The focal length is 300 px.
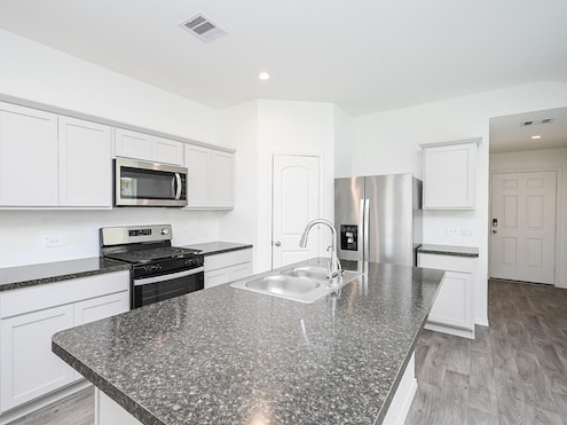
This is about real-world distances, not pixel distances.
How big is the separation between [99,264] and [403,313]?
225 centimetres

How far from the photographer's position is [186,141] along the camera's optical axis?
10.4 feet

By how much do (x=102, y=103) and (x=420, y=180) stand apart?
3635 mm

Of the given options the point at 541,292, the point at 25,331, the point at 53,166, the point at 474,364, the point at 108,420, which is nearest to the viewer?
the point at 108,420

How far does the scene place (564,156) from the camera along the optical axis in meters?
5.30

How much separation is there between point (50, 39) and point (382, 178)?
10.8 ft

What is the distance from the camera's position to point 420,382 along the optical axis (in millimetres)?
2443

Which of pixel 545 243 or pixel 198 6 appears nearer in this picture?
pixel 198 6

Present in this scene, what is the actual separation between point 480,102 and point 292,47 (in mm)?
2448

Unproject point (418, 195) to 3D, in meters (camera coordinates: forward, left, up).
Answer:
(3.61, -1.56, 0.20)

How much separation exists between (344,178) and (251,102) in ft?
4.85

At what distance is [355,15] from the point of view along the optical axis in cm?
215

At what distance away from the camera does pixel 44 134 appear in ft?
6.94

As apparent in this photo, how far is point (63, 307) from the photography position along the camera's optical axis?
1978mm

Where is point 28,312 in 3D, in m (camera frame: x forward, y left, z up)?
(1.82, 1.60, -0.62)

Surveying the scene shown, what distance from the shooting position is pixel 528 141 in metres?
4.82

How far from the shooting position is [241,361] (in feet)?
2.76

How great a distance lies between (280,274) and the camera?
1.91 m

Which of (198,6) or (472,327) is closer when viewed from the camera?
(198,6)

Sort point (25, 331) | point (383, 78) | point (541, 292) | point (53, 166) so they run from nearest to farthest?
point (25, 331), point (53, 166), point (383, 78), point (541, 292)

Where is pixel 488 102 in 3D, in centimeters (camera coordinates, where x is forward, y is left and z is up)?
(359, -233, 126)

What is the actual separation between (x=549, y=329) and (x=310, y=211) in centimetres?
292
